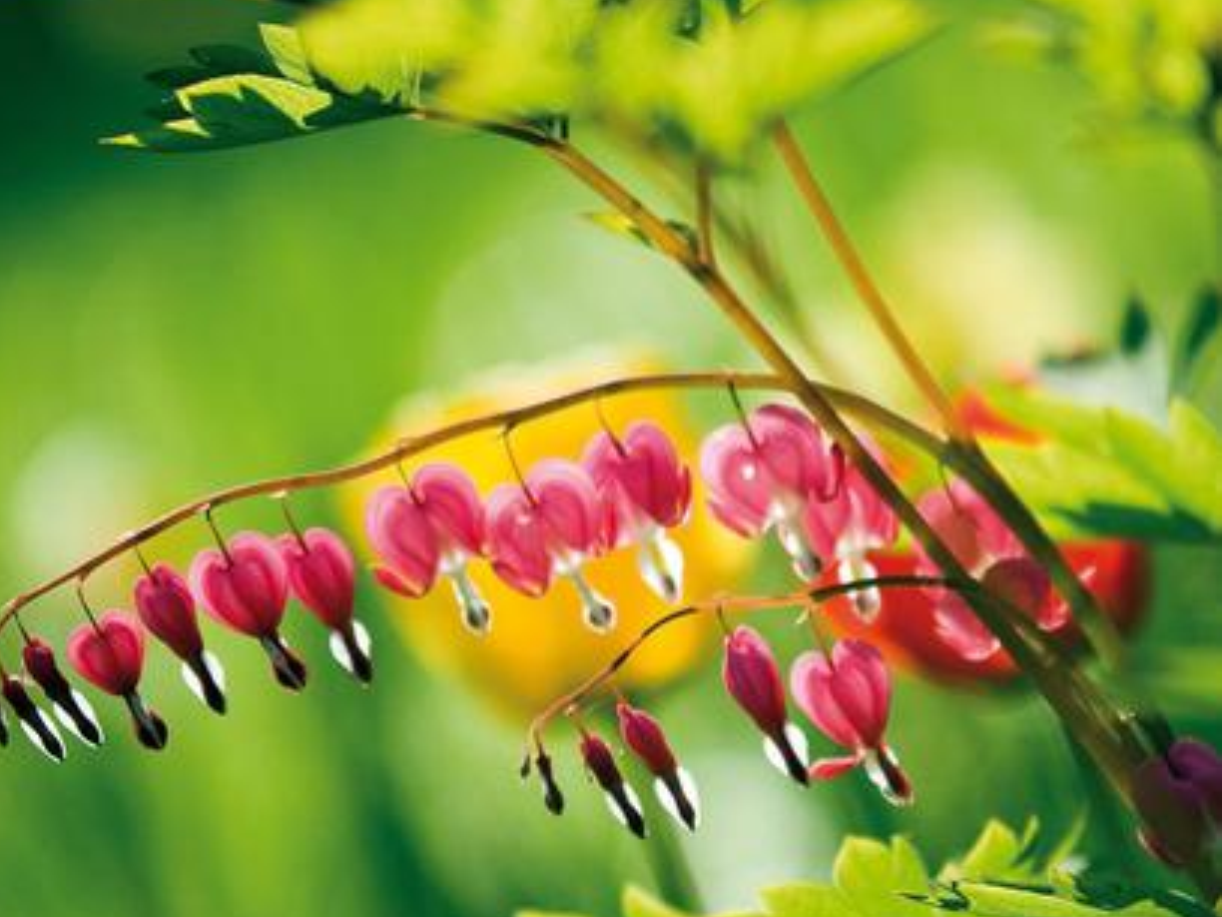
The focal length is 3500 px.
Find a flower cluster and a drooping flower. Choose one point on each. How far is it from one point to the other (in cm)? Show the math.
Flower cluster: pixel (537, 558), depth ~ 61.1 cm
Drooping flower: pixel (642, 498), depth ~ 60.7 cm
Difference across the image ~ 2.1 cm
Depth difference = 61.1 - 60.7 = 0.4 cm
Distance = sqrt(difference across the image**2 + depth difference**2) = sqrt(2.1**2 + 0.4**2) = 2.1 cm
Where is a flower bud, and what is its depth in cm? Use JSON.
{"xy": [250, 597], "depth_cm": 60.0}
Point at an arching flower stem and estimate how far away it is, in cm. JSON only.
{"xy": [447, 436], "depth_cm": 58.2}
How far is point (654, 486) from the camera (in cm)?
60.7
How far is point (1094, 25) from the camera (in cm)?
64.7
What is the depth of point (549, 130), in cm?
57.6
